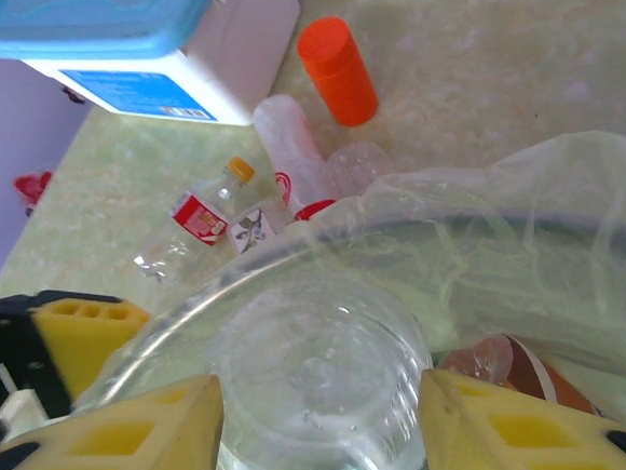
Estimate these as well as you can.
the bin at pixel 526,231 depth value = 0.098 metres.
the spot at 209,388 vs the spot at 225,32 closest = The spot at 209,388.
the spot at 433,160 depth estimate = 0.416 metres.
distance to the spot at 349,3 minus distance to the spot at 213,66 = 0.113 metres.
lens-to-spot at 49,417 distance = 0.203 metres.
